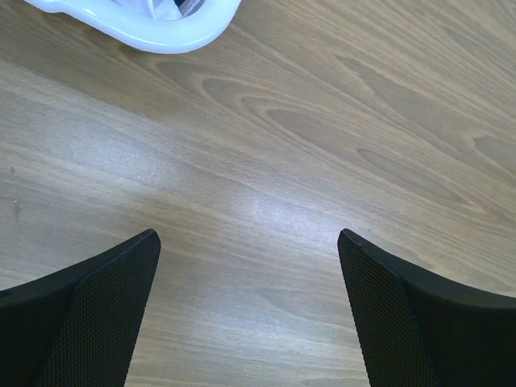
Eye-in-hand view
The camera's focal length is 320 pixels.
left or right of the jaws: the white basket @ (143, 32)
Reply in plain English. Left, no doubt.
How far in the gripper's pointing direction does the white basket @ (143, 32) lie beyond the fingertips? Report lengths in millimeters. Reply in plain English. 57 millimetres forward.
